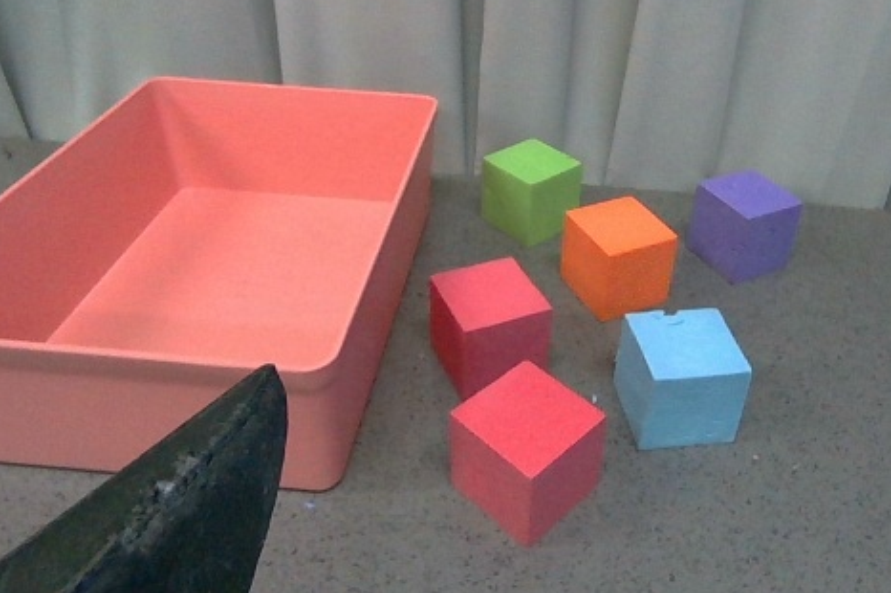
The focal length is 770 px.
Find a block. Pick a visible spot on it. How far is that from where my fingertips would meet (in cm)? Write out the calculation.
Where the fingertips would meet: pixel (606, 394), depth ~ 10.2 cm
Block: pixel (526, 440), depth ~ 38.6 cm
Ahead = object depth - fingertip depth = 38.6 - 10.2 = 28.4 cm
Right of the fingertips ~ -1.1 cm
Down from the fingertips ~ 7.5 cm
Distance = sqrt(ahead**2 + right**2 + down**2) = sqrt(28.4**2 + (-1.1)**2 + 7.5**2) = 29.4 cm
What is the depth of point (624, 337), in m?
0.47
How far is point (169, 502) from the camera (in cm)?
7.2
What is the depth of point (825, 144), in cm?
68.8
